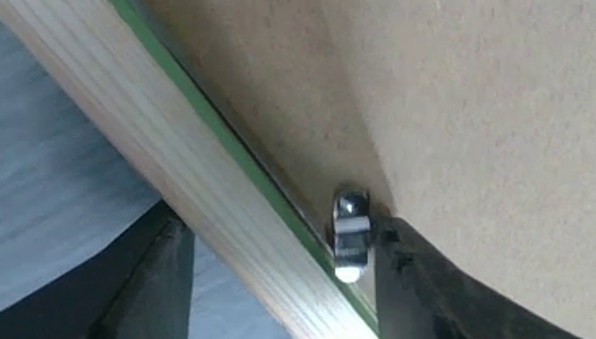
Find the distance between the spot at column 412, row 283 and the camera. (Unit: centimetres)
10.3 centimeters
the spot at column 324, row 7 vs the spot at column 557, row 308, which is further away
the spot at column 557, row 308
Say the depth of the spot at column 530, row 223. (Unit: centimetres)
16.0 centimeters
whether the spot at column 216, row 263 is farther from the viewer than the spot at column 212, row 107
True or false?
true
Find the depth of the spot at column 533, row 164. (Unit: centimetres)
15.0 centimeters
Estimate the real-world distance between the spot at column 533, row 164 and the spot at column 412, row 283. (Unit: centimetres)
6.1 centimeters
